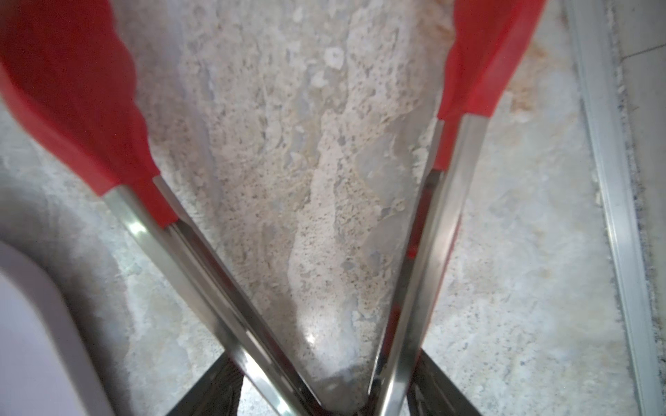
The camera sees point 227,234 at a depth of 8.6 cm.
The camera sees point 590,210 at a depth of 9.0 cm.
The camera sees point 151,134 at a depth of 7.6 cm.
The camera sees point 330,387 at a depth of 10.5 cm.
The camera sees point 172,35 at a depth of 7.0 cm.
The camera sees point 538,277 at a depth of 9.7 cm.
